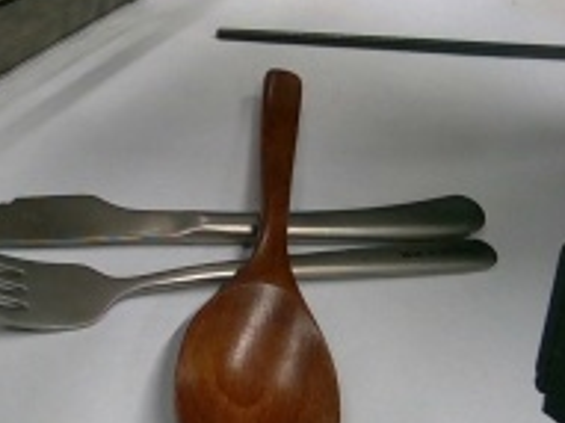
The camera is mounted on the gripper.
- Seen from the camera, which is farther off, the fork at (x=134, y=291) or the wooden spoon at (x=258, y=386)?
- the fork
- In this picture, how far from the camera is the knife at (x=105, y=223)? (Unit: millimeters)
- 197 mm
- Camera-to-point (x=539, y=87) range? (Unit: millimeters)
- 344 mm
- From the camera's point of view, which is nearer: point (x=25, y=60) or point (x=513, y=110)?
- point (x=25, y=60)
- Looking at this photo, what's the depth of point (x=190, y=102)? (Unit: millimeters)
- 262 mm
- Estimate how far point (x=539, y=87) lies from the knife at (x=105, y=223) in the physical scene. (Unit: millimeters)
- 242 mm
- Using depth, how far is the fork at (x=134, y=291) from the wooden spoon at (x=258, y=386)? (Unit: millimeters)
- 53 mm
- Find the distance between point (x=247, y=315) and the camera. (Unit: millimeters)
- 166 mm
